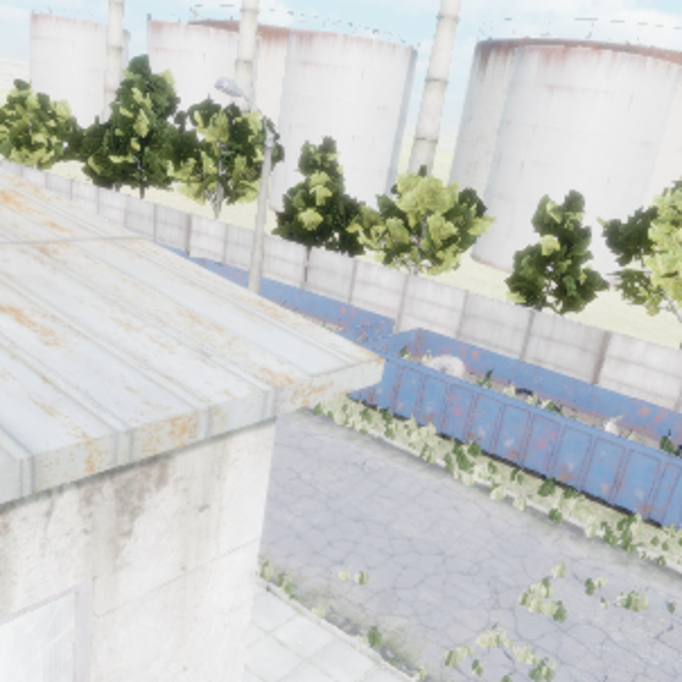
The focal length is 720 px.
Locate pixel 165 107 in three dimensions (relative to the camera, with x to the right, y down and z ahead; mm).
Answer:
(-11043, -14475, 46119)

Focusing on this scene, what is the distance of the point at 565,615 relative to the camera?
1613 cm

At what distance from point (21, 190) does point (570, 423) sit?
1846 centimetres

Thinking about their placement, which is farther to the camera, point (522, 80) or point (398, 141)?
point (398, 141)

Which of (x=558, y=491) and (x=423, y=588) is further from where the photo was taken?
(x=558, y=491)

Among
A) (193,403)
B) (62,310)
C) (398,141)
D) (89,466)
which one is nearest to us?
(89,466)

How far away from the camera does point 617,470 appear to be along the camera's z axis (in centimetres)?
2136

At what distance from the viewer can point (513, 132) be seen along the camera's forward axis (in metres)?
60.8

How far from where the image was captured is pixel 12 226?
5848mm

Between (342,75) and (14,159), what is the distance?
31.6 meters

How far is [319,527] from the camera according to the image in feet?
59.3

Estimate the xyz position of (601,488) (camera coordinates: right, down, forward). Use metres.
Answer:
(7.78, 4.49, 21.69)

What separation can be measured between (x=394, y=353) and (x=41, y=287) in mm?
23711

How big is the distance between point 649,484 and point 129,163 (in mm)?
37825

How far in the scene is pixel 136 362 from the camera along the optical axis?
404cm

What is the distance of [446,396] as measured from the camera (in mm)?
24453

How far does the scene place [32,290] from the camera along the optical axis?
4.68 m

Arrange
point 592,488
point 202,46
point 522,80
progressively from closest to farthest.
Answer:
point 592,488 < point 522,80 < point 202,46

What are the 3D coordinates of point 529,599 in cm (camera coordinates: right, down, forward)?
(426, 590, 1616)

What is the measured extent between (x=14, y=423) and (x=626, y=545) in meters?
19.4

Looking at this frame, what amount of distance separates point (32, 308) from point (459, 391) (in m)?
20.7

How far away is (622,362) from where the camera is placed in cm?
2782

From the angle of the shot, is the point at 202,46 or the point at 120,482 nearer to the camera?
the point at 120,482
